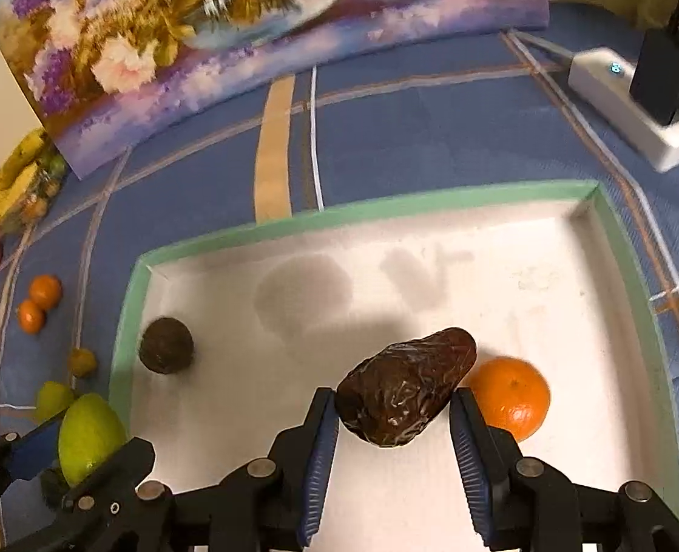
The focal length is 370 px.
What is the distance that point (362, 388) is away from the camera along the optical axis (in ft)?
0.359

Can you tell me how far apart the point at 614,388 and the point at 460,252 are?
4.33 inches

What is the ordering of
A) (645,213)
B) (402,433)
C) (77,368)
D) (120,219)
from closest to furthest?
(402,433) < (645,213) < (77,368) < (120,219)

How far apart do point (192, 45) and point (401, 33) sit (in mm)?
207

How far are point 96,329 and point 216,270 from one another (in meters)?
0.130

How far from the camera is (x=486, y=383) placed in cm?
13.4

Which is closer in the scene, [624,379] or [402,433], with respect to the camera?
[402,433]

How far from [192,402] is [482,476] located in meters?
0.182

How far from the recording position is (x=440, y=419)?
0.159 meters

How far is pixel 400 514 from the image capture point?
144mm

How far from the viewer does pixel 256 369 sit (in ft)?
0.652

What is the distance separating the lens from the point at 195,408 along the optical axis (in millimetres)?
199

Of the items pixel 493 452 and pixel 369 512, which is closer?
pixel 493 452

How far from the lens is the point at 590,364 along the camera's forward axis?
0.147 meters

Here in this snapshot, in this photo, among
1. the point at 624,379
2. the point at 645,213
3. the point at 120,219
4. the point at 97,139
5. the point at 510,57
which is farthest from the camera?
the point at 97,139

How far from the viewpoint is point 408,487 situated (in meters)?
0.148

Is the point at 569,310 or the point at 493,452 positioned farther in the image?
the point at 569,310

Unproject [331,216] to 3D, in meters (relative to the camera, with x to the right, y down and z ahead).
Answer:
(-0.005, -0.032, 0.201)

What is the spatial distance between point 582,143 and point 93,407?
32.5cm

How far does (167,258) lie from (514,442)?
227 mm

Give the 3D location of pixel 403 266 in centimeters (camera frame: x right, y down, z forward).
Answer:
(3.5, -0.5, 20.1)

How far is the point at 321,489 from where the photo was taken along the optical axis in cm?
8.0

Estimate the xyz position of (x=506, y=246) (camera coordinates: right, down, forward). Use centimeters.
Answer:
(9.1, -1.7, 18.8)
